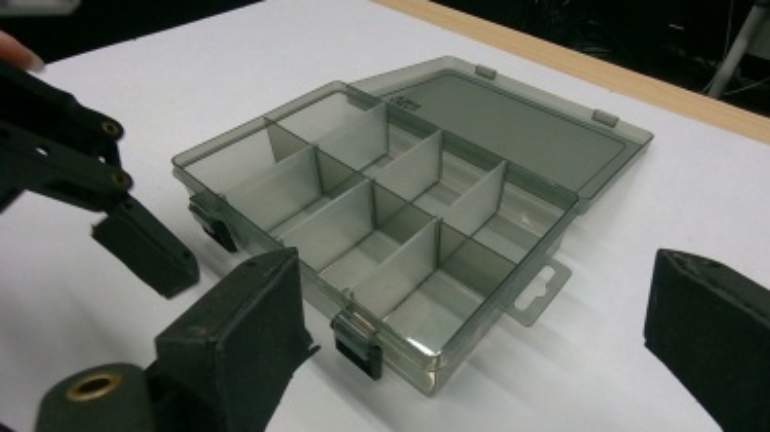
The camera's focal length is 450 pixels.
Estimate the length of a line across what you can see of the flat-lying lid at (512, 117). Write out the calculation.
Physical size ≈ 20.2 cm
Opposite edges: (407, 68), (622, 168)
Apparent size = √((622 - 407)² + (168 - 68)²) = 237 px
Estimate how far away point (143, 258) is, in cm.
17.3
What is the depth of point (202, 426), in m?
0.064
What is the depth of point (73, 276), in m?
0.247
